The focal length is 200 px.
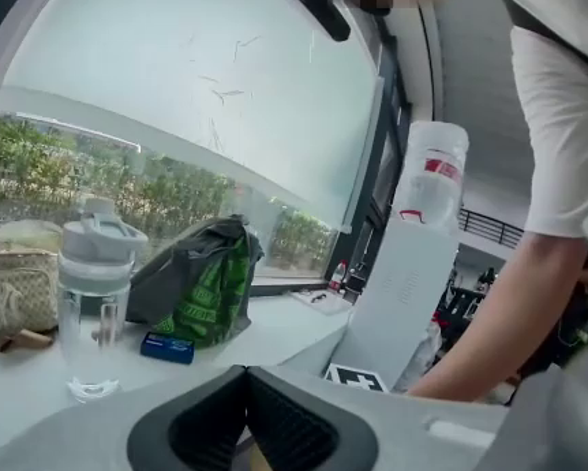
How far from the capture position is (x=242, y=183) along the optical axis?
71.1 cm

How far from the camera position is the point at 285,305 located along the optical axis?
2.658 feet

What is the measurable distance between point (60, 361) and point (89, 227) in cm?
23.5

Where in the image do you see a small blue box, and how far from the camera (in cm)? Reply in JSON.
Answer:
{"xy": [167, 347], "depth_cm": 26.5}

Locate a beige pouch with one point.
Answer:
(6,292)

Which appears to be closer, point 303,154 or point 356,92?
point 303,154

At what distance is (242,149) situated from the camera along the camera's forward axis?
2.068 ft

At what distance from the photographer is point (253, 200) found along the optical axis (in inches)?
30.52

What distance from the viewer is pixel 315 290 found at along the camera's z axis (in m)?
1.214

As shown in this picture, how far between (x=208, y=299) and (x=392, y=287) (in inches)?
28.27

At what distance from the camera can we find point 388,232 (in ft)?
2.762

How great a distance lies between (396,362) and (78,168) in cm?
118.1

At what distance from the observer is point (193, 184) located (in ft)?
1.814

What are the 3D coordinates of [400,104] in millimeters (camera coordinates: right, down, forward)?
(1178, -1398, 2036)

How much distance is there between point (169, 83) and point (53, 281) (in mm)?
501

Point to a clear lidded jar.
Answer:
[90,303]

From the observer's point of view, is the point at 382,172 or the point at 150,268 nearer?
the point at 150,268

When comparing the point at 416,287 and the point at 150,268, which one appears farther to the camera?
the point at 416,287

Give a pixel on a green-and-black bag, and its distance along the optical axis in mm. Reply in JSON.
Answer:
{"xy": [205, 280], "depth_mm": 344}

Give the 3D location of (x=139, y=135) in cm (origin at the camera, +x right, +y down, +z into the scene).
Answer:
(-33.7, -24.6, 37.3)

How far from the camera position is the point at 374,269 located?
843 millimetres
